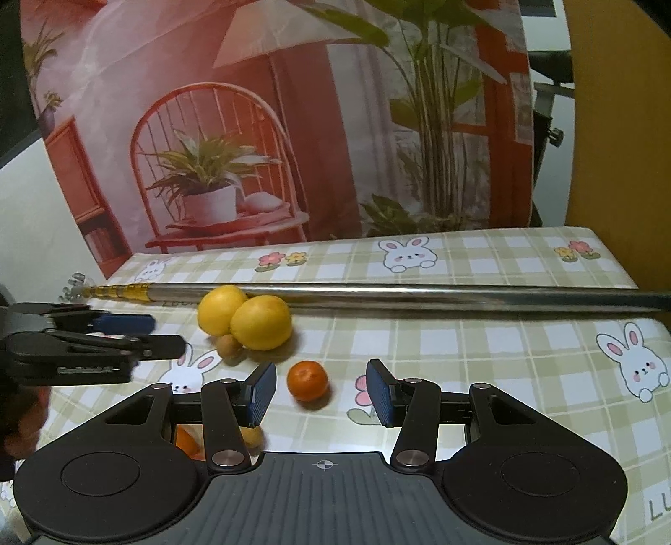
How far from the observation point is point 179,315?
0.402 metres

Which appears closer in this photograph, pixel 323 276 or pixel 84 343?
pixel 84 343

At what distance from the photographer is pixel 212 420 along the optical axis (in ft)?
0.239

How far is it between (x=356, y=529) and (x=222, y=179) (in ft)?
2.296

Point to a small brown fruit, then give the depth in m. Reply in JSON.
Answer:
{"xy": [229, 348], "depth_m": 0.307}

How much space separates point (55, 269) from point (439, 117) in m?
1.534

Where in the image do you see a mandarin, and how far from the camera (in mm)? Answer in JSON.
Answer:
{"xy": [307, 380], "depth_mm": 249}

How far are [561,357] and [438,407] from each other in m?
0.237

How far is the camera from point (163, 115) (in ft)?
1.773

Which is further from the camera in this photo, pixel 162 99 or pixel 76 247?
pixel 76 247

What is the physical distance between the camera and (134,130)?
56.3 centimetres

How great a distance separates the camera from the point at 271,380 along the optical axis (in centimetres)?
13.3

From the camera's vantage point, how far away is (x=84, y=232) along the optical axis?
2.484 feet

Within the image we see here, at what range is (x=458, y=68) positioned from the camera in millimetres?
420

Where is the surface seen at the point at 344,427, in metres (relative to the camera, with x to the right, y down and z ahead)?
(0.018, 0.106, 0.233)

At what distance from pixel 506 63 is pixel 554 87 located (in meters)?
0.294

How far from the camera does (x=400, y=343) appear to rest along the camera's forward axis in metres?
0.289

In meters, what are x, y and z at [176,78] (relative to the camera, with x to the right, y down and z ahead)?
(-0.302, -0.447, 0.487)

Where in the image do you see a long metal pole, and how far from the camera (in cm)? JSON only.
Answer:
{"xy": [420, 294], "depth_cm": 30.1}

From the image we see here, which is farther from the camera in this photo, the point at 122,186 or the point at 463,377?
the point at 122,186
